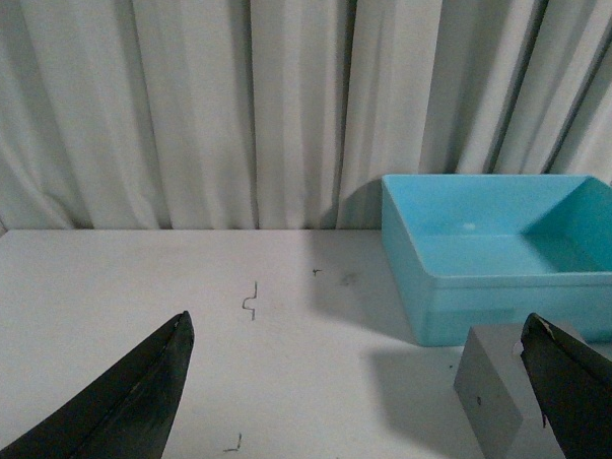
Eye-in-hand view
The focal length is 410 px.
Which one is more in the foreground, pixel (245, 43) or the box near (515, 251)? Pixel (245, 43) sits closer.
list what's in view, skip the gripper blue open bin, grey block, pale tabletop, curtain
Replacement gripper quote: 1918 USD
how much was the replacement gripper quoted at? 1918 USD
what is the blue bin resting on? The blue bin is on the pale tabletop.
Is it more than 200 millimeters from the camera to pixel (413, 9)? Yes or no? Yes
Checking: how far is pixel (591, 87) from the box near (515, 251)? Just about 238 millimeters.
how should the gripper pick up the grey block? Open the jaws wide enough to straddle it, then close gently on two opposite sides.
